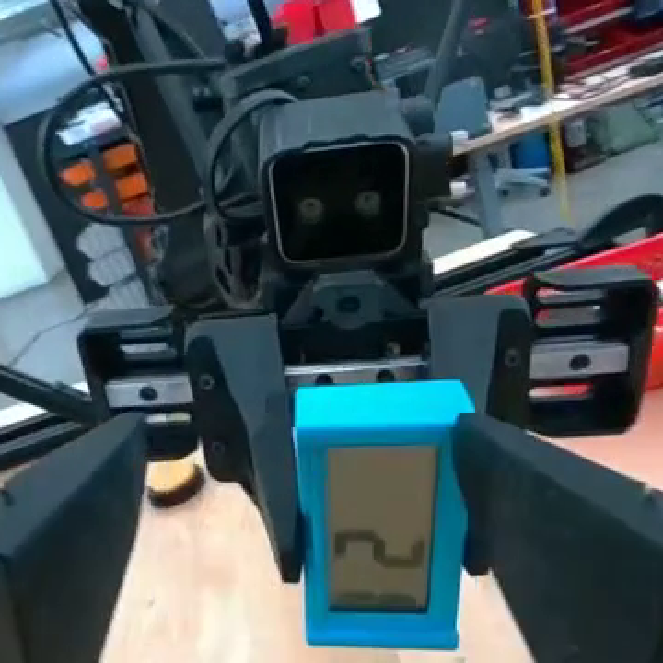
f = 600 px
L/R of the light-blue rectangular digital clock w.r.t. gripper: Right.
